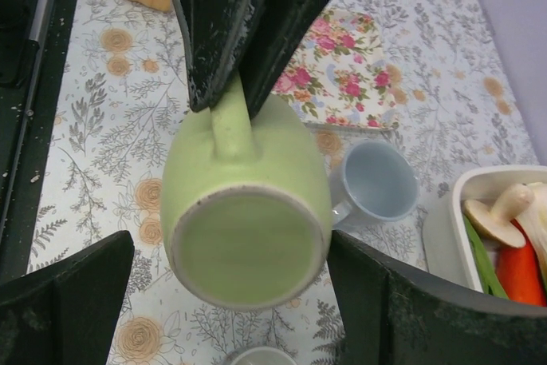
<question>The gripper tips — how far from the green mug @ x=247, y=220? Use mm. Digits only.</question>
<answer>36</answer>
